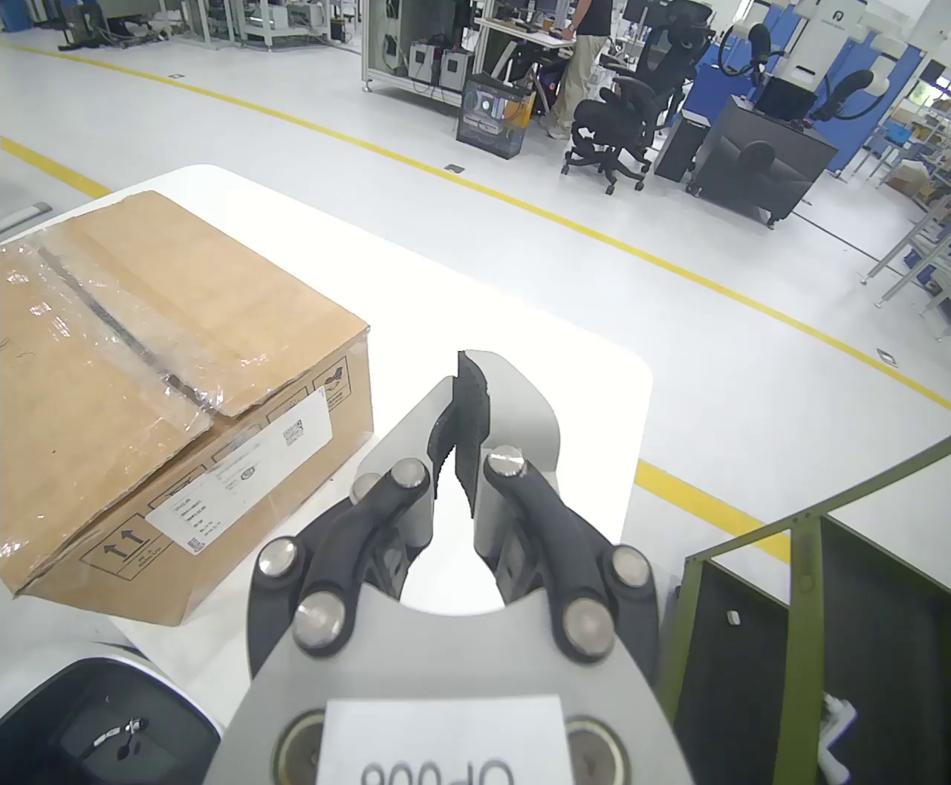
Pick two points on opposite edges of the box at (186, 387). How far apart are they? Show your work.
True span ≈ 30.2 cm
Opposite edges: (186, 210), (186, 615)
Span in the image = 615 − 210 = 405 px
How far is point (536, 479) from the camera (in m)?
0.084
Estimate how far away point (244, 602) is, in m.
0.271
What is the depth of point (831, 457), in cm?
127.6
